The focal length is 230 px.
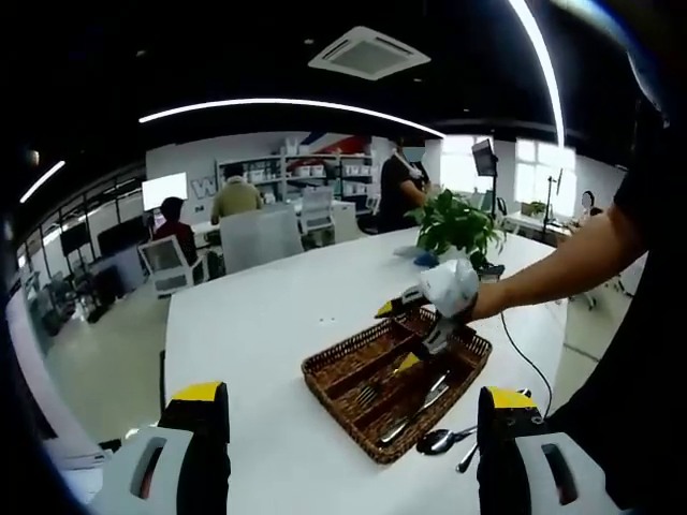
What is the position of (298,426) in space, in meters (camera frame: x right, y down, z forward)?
(-0.101, 0.263, 0.328)

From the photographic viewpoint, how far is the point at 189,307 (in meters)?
0.66

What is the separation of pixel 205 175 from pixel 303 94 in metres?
2.59

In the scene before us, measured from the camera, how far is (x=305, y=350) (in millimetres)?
518

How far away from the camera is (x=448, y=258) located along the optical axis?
0.90m

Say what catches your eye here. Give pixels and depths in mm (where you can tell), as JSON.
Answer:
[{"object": "potted plant", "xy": [459, 227], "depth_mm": 758}, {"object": "counter", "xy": [268, 322], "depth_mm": 617}, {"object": "wicker tray", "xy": [341, 378]}]

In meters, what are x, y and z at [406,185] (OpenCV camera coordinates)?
(0.352, -0.648, 1.472)

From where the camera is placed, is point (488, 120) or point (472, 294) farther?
point (488, 120)

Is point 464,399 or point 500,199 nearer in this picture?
point 464,399

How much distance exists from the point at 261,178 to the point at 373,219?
3684mm

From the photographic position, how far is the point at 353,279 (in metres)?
0.87

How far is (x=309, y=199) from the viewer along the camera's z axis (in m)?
2.67

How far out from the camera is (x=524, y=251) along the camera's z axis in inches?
47.46

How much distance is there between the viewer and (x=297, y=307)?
2.265 ft

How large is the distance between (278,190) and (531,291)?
527.1 cm

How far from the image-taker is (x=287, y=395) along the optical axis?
0.39 meters

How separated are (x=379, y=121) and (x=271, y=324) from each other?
21.007 feet

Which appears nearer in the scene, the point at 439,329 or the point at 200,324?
the point at 439,329
